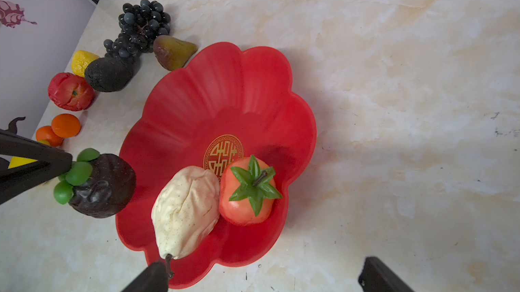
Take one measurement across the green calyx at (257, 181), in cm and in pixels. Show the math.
Actual size: about 4.4 cm
Endpoints: (231, 201), (274, 170)
Apparent size = sqrt((274 - 231)^2 + (201 - 170)^2) = 53 px
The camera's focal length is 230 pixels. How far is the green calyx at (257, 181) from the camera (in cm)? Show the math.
Distance = focal length * actual size / apparent size = 230 * 4.4 / 53 = 19.1 cm
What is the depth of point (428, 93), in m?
0.220
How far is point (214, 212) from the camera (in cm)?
22.9
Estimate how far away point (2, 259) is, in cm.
42.6
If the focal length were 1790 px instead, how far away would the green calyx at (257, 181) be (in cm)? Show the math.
Distance = focal length * actual size / apparent size = 1790 * 4.4 / 53 = 148.6 cm
